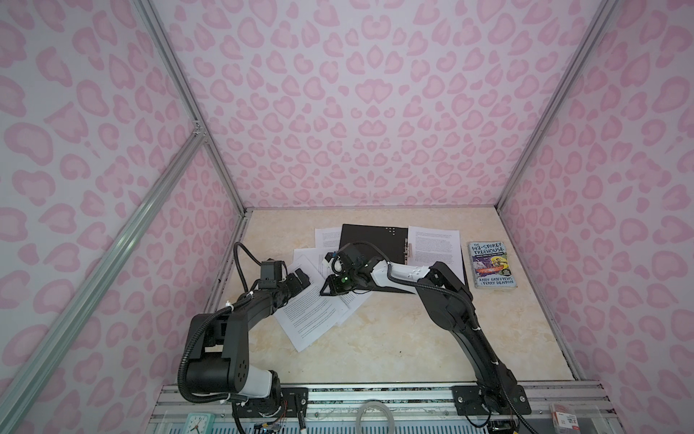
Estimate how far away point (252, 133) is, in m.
0.993
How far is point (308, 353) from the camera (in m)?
0.838
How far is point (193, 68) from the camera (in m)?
0.824
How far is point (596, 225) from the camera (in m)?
0.791
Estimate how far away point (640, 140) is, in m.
0.659
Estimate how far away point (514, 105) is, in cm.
92.0
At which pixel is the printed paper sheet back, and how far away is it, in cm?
(325, 238), 112.9 cm
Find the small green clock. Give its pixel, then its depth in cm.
(195, 422), 70.2 cm
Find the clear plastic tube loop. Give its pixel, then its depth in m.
(386, 409), 0.737 m
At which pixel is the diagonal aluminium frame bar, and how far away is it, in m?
(158, 191), 0.732 m
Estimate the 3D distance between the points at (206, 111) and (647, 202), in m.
1.285
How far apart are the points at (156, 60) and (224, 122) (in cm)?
23.6
